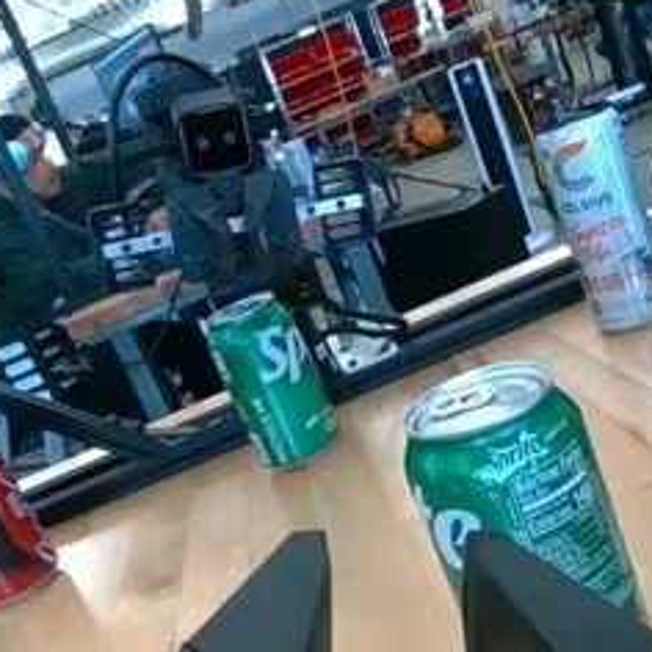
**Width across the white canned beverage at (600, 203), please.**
I'd estimate 54 mm.

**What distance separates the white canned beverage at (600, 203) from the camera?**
Roughly 615 mm.

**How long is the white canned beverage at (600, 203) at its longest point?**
I make the white canned beverage at (600, 203) about 149 mm.

